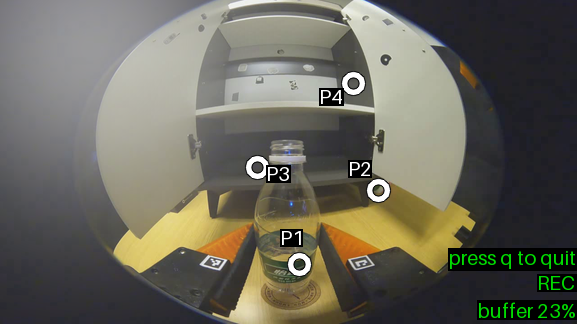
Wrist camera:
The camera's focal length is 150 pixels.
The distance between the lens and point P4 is 41 cm.
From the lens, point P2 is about 46 cm away.
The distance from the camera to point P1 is 10 cm.
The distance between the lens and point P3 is 44 cm.
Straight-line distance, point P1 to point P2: 49 cm.
